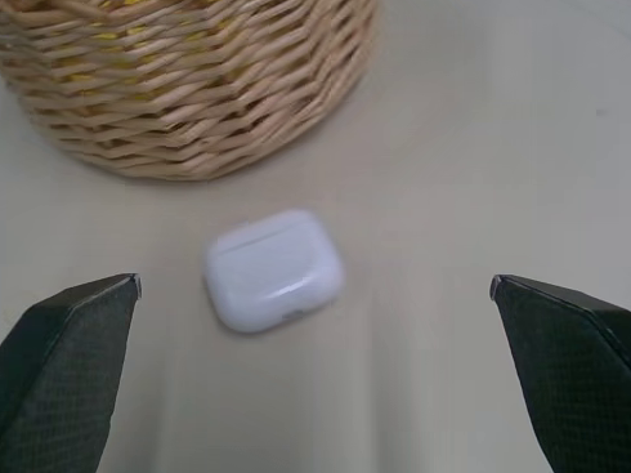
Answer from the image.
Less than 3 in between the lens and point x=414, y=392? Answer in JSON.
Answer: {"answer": false}
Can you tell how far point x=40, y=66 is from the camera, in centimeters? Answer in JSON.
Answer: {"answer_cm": 19.7}
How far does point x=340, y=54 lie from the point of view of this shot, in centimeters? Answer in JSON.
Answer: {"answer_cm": 24.7}
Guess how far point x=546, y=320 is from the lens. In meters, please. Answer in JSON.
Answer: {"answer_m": 0.086}
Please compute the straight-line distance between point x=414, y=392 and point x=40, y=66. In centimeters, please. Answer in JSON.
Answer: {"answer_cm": 19.3}
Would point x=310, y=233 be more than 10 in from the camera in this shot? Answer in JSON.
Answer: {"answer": false}
